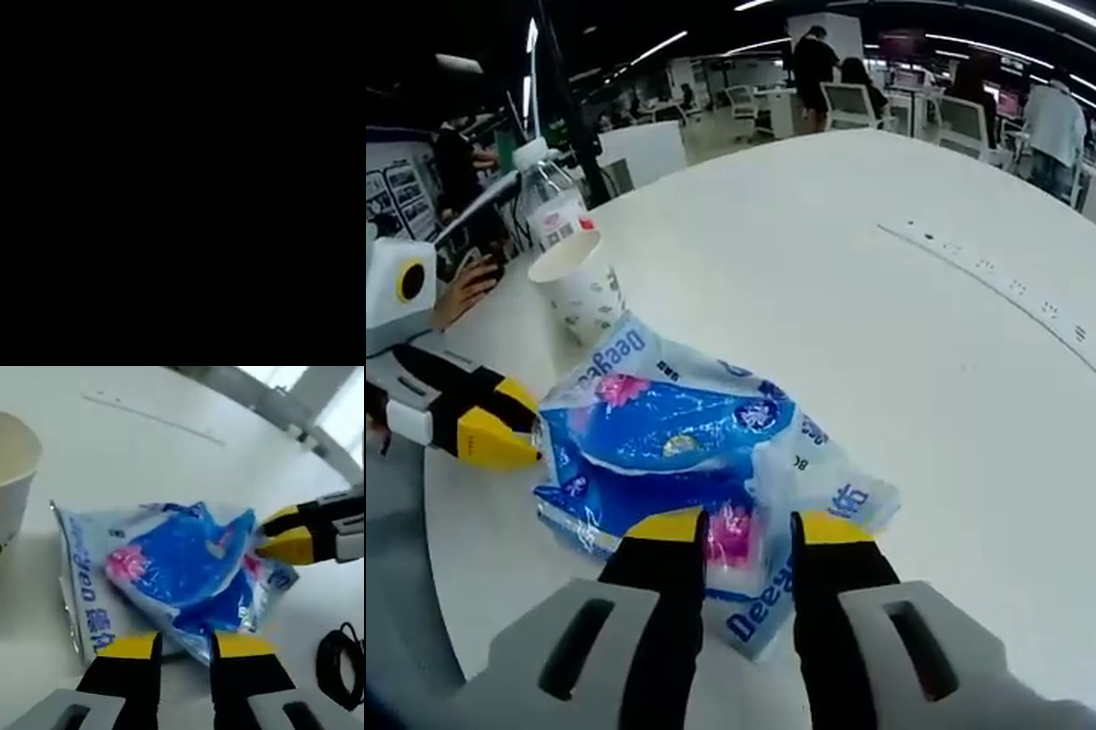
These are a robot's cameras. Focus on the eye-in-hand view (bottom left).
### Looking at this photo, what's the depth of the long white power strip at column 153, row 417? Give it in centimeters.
37.9 cm

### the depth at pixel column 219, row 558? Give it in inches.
6.9 in

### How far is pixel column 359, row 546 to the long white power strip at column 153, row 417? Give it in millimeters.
366 mm

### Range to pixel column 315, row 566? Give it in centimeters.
33.4 cm

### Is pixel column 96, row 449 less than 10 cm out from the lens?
nope

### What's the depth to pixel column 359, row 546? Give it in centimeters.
15.8 cm

